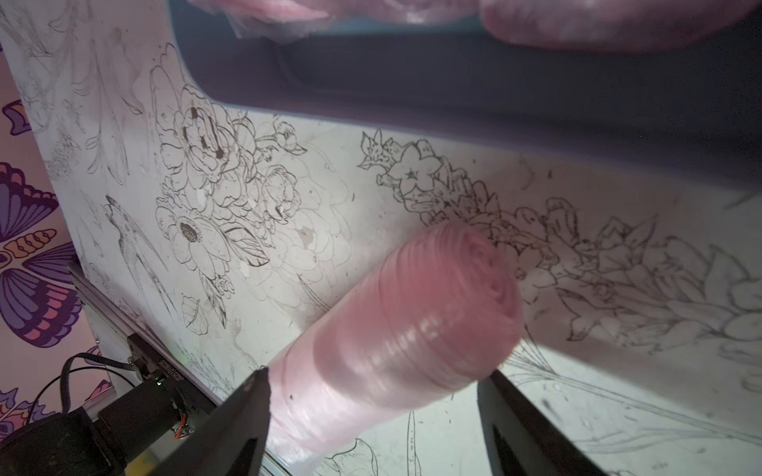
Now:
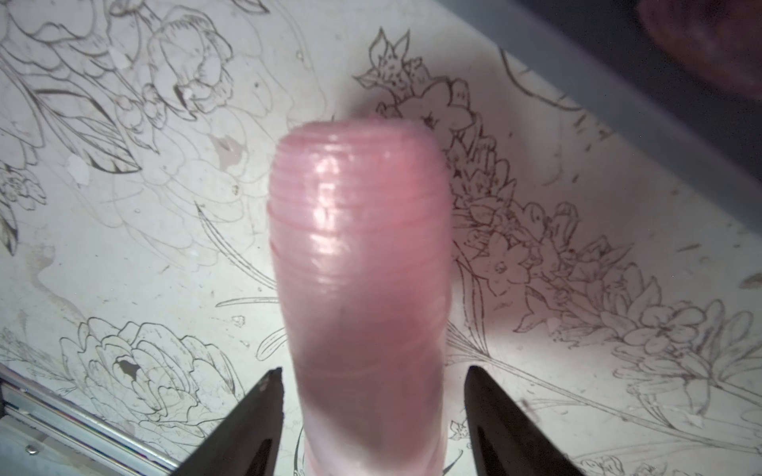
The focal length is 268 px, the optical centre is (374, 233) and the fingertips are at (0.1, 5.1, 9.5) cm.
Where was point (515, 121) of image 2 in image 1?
[473, 151]
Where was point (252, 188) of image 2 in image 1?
[323, 255]
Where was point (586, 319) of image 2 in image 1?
[652, 314]
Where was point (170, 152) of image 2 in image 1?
[280, 246]
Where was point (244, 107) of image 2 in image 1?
[307, 206]
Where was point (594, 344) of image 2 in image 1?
[685, 345]
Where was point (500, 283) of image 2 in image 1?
[527, 290]
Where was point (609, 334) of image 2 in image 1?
[699, 330]
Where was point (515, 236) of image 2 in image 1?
[519, 241]
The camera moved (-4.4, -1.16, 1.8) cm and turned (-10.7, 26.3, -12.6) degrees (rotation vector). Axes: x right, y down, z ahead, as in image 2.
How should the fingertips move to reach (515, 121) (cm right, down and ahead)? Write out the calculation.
Match in image 1: (473, 151)
Lens distortion: small
With the camera's turn undone = (473, 151) rotated by (10.7, -26.3, 12.6) degrees = (369, 111)
Parallax in x = 369 - 515 = -146 px
Pixels from centre = 369 - 374 = -5 px
Depth = (focal length * move right - pixels from centre * move ahead) / parallax = (268 * (-4.4) - (-5) * 1.8) / (-146) = (-1179.2 - (-9)) / (-146) = -1170.2 / (-146) = 8.0 cm
Right of the camera ≈ 4.2 cm
Down from the camera ≈ -3.1 cm
From the fingertips = (right, down, depth) - fingertips = (4.2, -3.1, 8.0) - (0.1, 5.1, 9.5) = (4.1, -8.2, -1.5) cm
Between the fingers? no
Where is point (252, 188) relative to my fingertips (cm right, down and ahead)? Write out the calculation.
Match in image 1: (323, 255)
Lens distortion: small
With the camera's turn undone = (323, 255) rotated by (10.7, -26.3, 12.6) degrees = (173, 173)
Parallax in x = 173 - 252 = -79 px
Pixels from centre = 173 - 374 = -201 px
Depth = (focal length * move right - pixels from centre * move ahead) / parallax = (268 * (-4.4) - (-201) * 1.8) / (-79) = (-1179.2 - (-361.8)) / (-79) = -817.4 / (-79) = 10.3 cm
Right of the camera = (x - centre x) * depth / focal length = (252 - 374) * 10.3 / 268 = -4.7 cm
Down from the camera = (y - centre y) * depth / focal length = (188 - 233) * 10.3 / 268 = -1.7 cm
From the fingertips = (right, down, depth) - fingertips = (-4.7, -1.7, 10.3) - (0.1, 5.1, 9.5) = (-4.8, -6.8, 0.8) cm
Between the fingers? no
